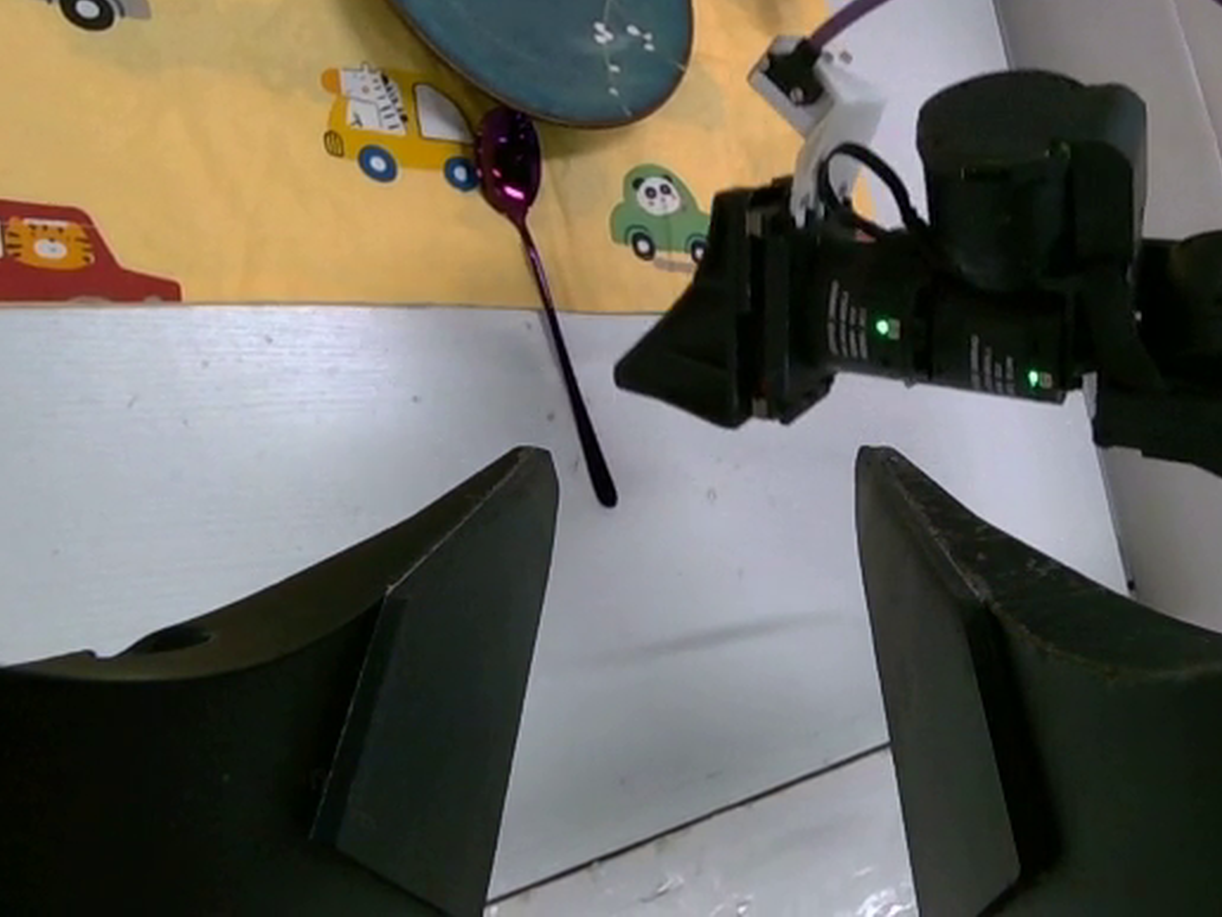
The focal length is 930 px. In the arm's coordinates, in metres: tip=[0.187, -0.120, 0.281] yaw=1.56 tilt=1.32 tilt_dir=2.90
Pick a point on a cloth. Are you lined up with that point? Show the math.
Cloth: at (190, 41)
Spot straight below the gripper: (236, 596)
Error right in the picture ≈ -0.056 m
Error up in the picture ≈ 0.224 m
Picture right, in the arm's axes = (cos(yaw), sin(yaw)) = (cos(1.56), sin(1.56)) = (0.011, 1.000)
Picture up, in the arm's axes = (-sin(yaw), cos(yaw)) = (-1.000, 0.011)
Move = error right × picture right + error up × picture up = -0.056 × (0.011, 1.000) + 0.224 × (-1.000, 0.011) = (-0.225, -0.054) m
Target = tip + move = (0.187, -0.120) + (-0.225, -0.054) = (-0.038, -0.174) m
Distance to move = √((-0.225)² + (-0.054)²) = 0.231 m
Lined up (within 0.02 m)? 0.231 ≥ 0.02, so no
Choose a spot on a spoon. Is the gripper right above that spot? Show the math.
Spoon: at (505, 136)
Spot straight below the gripper: (236, 596)
Error right in the picture ≈ 0.086 m
Error up in the picture ≈ 0.234 m
Picture right, in the arm's axes = (cos(yaw), sin(yaw)) = (cos(1.56), sin(1.56)) = (0.011, 1.000)
Picture up, in the arm's axes = (-sin(yaw), cos(yaw)) = (-1.000, 0.011)
Move = error right × picture right + error up × picture up = 0.086 × (0.011, 1.000) + 0.234 × (-1.000, 0.011) = (-0.233, 0.089) m
Target = tip + move = (0.187, -0.120) + (-0.233, 0.089) = (-0.046, -0.031) m
Distance to move = √((-0.233)² + 0.089²) = 0.249 m
Lined up (within 0.02 m)? 0.249 ≥ 0.02, so no
